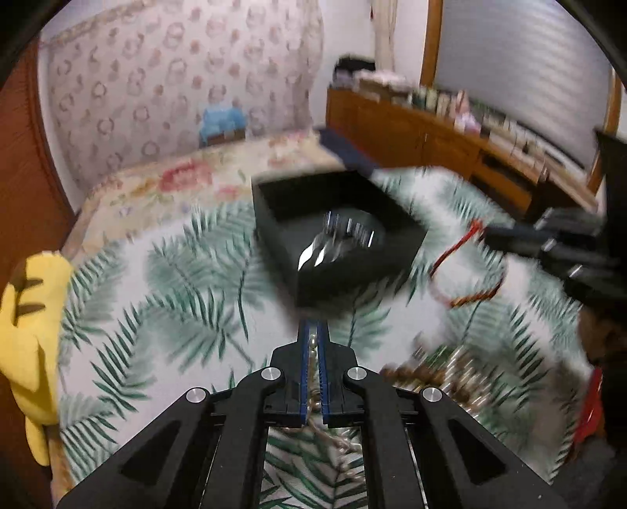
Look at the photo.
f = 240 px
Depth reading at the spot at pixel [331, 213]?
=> ~0.288 meters.
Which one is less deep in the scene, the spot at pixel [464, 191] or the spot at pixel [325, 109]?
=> The spot at pixel [464, 191].
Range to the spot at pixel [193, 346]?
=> ~0.170 meters.
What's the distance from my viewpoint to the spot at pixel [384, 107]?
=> ~1.392 meters.
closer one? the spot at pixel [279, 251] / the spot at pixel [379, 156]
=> The spot at pixel [279, 251].
